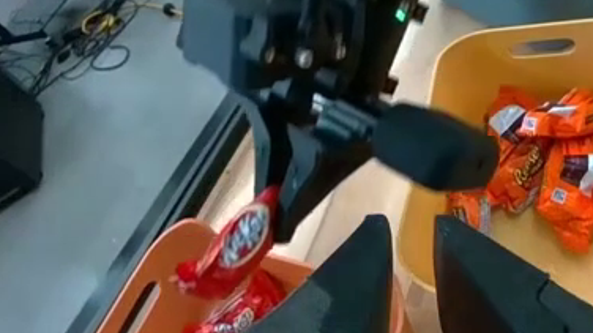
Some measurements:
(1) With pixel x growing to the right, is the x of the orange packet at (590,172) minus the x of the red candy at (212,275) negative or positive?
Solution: positive
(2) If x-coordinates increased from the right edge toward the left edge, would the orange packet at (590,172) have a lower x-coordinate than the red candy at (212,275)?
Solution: yes
